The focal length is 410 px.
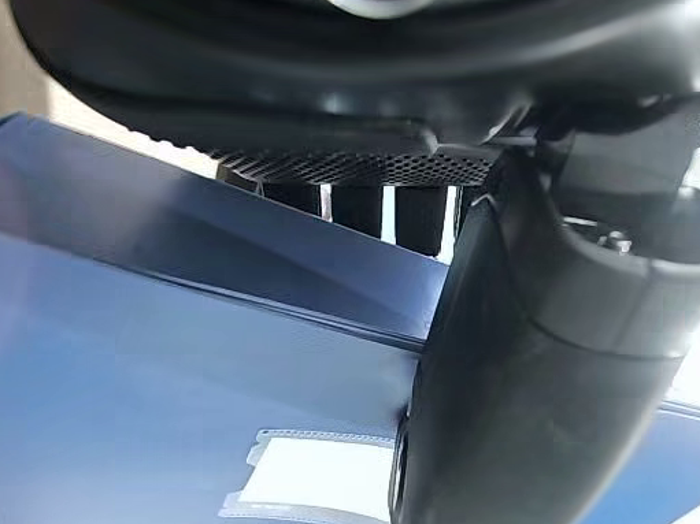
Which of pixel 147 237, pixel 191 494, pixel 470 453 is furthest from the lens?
pixel 191 494

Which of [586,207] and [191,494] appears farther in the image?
[191,494]

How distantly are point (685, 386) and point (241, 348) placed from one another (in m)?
0.136

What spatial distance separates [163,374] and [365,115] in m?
0.090

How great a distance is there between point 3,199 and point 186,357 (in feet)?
0.168

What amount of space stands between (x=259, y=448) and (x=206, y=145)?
0.322ft

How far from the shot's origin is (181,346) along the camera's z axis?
107 mm

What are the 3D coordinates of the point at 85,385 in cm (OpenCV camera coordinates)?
(-7.0, 3.3, 12.0)

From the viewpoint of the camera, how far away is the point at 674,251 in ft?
0.184

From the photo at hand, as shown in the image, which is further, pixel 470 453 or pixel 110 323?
pixel 110 323

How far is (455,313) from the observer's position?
7.4 cm

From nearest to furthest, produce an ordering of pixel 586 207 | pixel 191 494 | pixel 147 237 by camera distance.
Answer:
pixel 586 207 < pixel 147 237 < pixel 191 494

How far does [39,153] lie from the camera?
106mm

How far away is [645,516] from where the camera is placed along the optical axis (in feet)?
0.468

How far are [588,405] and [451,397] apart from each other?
0.024 metres

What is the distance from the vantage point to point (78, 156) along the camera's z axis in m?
0.107

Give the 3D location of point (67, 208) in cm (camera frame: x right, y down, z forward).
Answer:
(-6.1, -1.2, 9.8)

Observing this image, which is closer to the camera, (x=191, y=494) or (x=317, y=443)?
(x=317, y=443)

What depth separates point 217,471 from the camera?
5.56 inches

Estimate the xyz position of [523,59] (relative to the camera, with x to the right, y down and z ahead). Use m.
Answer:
(0.021, -0.024, 0.047)

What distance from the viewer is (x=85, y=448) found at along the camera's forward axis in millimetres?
139

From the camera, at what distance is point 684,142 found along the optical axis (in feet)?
0.168

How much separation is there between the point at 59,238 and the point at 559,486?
0.111 meters
